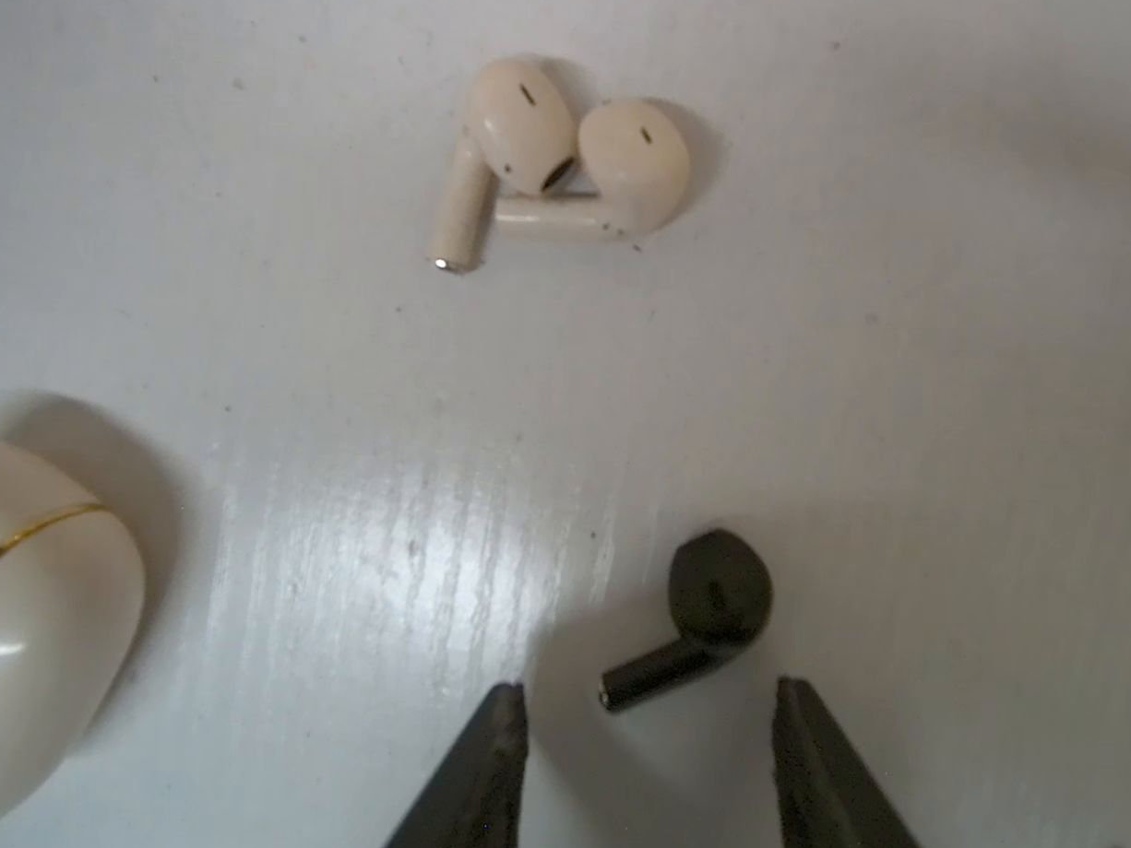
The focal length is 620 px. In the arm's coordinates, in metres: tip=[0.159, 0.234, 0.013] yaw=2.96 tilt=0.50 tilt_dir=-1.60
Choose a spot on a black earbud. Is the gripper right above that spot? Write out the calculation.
Black earbud: pixel (720, 594)
Spot straight below the gripper: (643, 712)
Gap right in the image ~ 0.012 m
Gap up in the image ~ 0.018 m
Image right, in the arm's axes = (cos(yaw), sin(yaw)) = (cos(2.96), sin(2.96)) = (-0.984, 0.181)
Image up, in the arm's axes = (-sin(yaw), cos(yaw)) = (-0.181, -0.984)
Move = gap right * image right + gap up * image up = 0.012 * (-0.984, 0.181) + 0.018 * (-0.181, -0.984) = (-0.015, -0.016) m
Target = tip + move = (0.159, 0.234) + (-0.015, -0.016) = (0.144, 0.218) m
Length of the move = sqrt((-0.015)**2 + (-0.016)**2) = 0.022 m
Lined up (within 0.02 m)? 0.022 >= 0.02, so no
